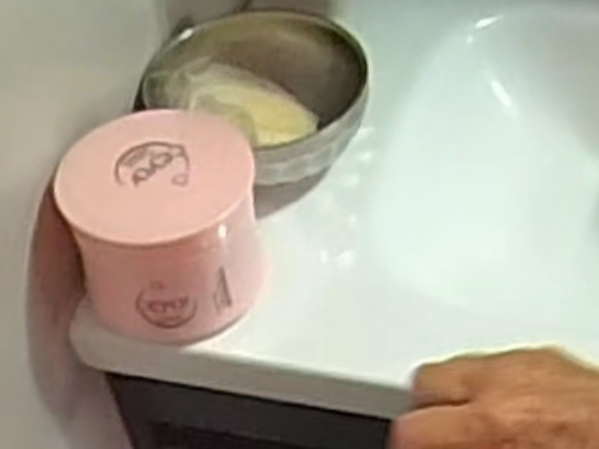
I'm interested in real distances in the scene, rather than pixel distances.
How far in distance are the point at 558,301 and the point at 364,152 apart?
19.1cm

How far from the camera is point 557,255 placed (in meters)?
0.840

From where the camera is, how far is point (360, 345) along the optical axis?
79.7 cm

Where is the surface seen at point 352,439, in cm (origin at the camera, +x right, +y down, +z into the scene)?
(3.1, 12.7, 70.1)

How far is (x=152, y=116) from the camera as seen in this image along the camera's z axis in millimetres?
660

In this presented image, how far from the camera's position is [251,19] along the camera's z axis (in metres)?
0.761

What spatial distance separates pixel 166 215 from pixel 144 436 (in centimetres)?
22.6

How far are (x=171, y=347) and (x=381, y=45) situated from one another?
0.276 m

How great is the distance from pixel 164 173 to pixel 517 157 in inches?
12.17

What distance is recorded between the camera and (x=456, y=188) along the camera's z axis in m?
0.832

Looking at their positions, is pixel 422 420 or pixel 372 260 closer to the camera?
pixel 422 420

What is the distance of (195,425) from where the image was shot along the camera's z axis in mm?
748

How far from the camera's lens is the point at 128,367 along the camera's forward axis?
0.683 meters

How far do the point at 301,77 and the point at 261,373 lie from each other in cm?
20.4

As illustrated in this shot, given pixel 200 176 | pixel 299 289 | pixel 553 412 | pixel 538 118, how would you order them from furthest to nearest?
pixel 538 118, pixel 299 289, pixel 200 176, pixel 553 412

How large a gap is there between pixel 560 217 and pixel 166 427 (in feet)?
1.023

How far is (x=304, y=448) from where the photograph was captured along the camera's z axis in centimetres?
73.4

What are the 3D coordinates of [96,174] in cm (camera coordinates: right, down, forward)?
(-10.2, -2.5, 61.8)

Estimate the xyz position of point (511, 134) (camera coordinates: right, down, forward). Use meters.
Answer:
(0.151, -0.065, 0.839)

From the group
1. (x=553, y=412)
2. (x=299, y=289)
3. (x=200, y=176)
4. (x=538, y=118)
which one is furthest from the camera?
(x=538, y=118)

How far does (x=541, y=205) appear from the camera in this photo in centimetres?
83.9

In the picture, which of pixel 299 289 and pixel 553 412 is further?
pixel 299 289

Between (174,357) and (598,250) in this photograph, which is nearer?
(174,357)
